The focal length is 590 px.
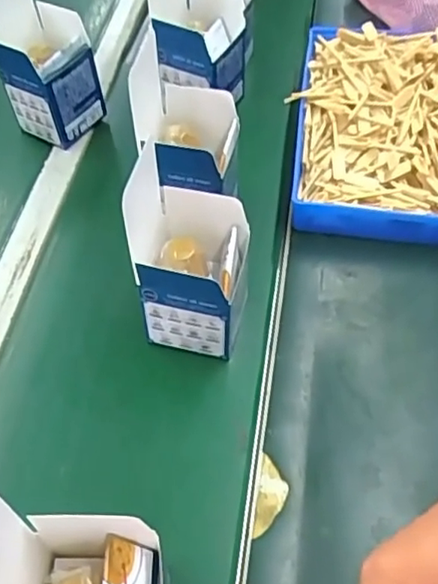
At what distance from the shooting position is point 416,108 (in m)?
0.686

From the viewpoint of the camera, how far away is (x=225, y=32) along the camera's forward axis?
0.725m

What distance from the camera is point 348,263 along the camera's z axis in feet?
2.053

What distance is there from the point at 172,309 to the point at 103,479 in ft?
0.500

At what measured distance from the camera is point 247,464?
490mm

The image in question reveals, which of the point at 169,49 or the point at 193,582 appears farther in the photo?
the point at 169,49

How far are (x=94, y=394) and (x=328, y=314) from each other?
0.235 m

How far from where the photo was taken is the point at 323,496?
1.556ft

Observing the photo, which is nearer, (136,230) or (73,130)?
(136,230)

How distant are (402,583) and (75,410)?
0.316 metres

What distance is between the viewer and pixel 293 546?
0.446m

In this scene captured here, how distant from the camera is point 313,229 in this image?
2.085ft

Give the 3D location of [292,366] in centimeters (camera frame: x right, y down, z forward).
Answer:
(6.6, 6.8, 54.3)

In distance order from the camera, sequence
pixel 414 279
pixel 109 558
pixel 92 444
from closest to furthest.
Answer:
pixel 109 558 < pixel 92 444 < pixel 414 279

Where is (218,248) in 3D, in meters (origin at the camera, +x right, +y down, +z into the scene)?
(-0.001, -0.040, 0.555)

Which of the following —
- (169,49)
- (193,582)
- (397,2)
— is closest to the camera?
(193,582)

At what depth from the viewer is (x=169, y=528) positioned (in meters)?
0.453

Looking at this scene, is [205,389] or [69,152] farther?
[69,152]

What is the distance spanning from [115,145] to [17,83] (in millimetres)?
142

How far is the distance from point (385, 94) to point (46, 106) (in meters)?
0.382

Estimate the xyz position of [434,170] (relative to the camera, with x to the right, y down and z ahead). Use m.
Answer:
(0.218, -0.122, 0.636)

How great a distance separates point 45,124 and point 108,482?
44.0 centimetres

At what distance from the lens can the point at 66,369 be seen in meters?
0.533
